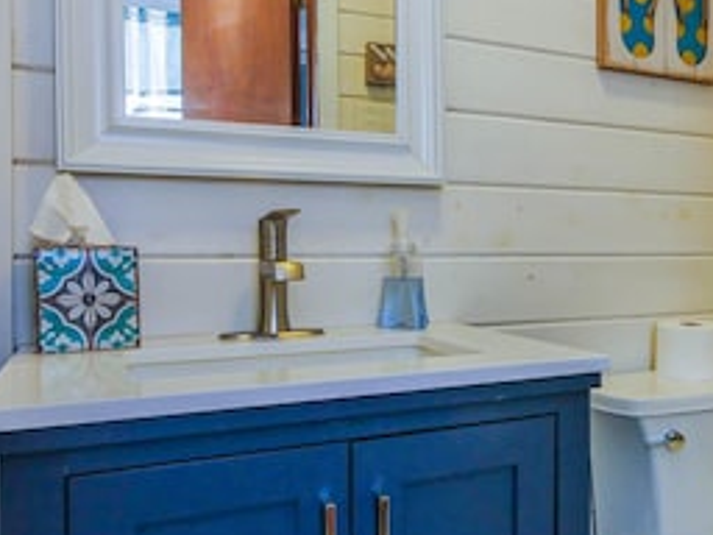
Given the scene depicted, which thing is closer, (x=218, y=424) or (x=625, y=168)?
(x=218, y=424)

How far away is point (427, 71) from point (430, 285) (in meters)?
0.39

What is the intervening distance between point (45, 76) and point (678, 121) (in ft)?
3.87

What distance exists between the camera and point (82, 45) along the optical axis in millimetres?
1337

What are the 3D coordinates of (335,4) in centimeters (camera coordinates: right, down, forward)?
(-3, -46, 147)

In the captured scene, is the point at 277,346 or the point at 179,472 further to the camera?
the point at 277,346

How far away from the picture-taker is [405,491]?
0.96 metres

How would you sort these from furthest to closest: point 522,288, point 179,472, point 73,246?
point 522,288 → point 73,246 → point 179,472

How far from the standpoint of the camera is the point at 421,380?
3.17 feet

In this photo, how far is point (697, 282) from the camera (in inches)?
65.2

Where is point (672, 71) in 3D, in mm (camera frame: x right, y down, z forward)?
(681, -431, 1625)

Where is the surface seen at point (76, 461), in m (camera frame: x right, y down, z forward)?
(-0.26, 0.19, 0.88)

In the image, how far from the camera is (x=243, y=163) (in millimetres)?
1393

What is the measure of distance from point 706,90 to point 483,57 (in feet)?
1.82

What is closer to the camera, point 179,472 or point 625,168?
point 179,472

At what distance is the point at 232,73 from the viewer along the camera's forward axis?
1410 millimetres

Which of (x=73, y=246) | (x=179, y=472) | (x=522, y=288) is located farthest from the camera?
(x=522, y=288)

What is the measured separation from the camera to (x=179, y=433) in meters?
0.90

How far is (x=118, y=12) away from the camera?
1.35 meters

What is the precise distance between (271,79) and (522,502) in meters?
0.83

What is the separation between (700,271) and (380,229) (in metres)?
0.74

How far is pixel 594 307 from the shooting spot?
62.3 inches

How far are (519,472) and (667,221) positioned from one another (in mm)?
861
